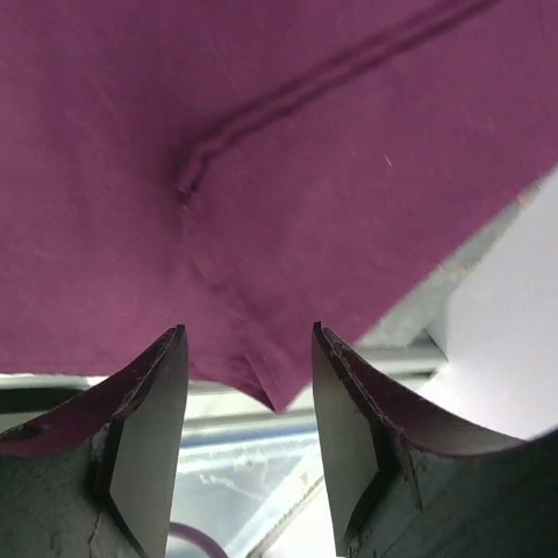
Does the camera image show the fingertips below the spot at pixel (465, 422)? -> no
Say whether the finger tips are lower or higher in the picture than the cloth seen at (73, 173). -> lower
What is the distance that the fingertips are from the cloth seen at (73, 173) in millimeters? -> 66 millimeters
